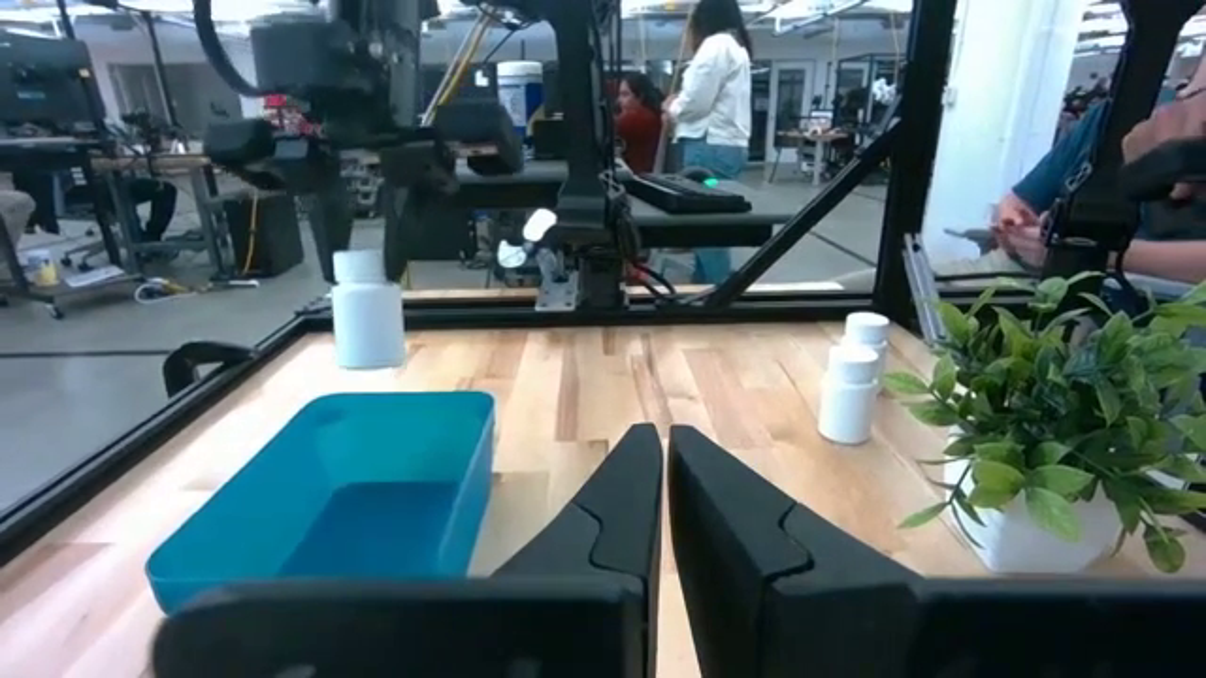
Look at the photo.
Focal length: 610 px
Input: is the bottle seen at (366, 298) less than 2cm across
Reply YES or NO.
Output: NO
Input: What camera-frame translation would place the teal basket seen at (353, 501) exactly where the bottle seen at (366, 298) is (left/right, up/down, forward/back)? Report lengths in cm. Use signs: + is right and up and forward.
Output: 4.5, 13.9, -8.8
